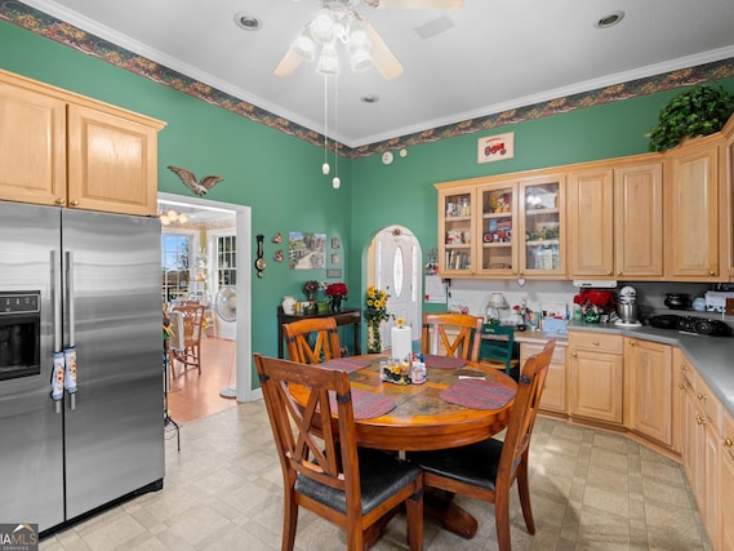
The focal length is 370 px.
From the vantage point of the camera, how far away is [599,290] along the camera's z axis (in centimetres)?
355

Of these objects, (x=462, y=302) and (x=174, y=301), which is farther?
(x=174, y=301)

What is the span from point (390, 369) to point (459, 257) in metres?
2.47

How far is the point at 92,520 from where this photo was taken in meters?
2.09

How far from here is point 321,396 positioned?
1.40 meters

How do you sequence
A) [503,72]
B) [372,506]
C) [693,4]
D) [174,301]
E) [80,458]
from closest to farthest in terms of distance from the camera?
[372,506], [80,458], [693,4], [503,72], [174,301]

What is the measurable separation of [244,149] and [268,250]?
1105mm

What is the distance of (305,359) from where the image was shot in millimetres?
2725

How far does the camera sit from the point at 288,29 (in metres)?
2.83

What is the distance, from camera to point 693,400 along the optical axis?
2.15m

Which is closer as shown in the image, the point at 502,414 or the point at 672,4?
the point at 502,414

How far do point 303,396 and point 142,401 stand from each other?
118 centimetres

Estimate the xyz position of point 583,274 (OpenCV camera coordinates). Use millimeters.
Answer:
(2020, -13, 3462)

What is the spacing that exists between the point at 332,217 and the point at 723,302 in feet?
13.3

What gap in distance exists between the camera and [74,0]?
252 centimetres

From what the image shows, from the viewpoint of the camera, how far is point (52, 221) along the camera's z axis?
1.92m

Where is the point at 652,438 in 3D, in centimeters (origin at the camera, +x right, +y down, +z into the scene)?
(217, 124, 283)

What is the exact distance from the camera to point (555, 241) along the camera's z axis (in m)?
3.67

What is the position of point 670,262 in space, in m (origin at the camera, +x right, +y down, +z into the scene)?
(2.49, -0.11, 3.05)

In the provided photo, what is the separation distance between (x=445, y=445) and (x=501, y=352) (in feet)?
5.65

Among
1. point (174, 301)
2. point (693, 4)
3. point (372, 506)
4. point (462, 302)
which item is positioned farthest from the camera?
point (174, 301)

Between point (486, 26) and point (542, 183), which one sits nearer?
point (486, 26)

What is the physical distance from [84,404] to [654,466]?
367cm
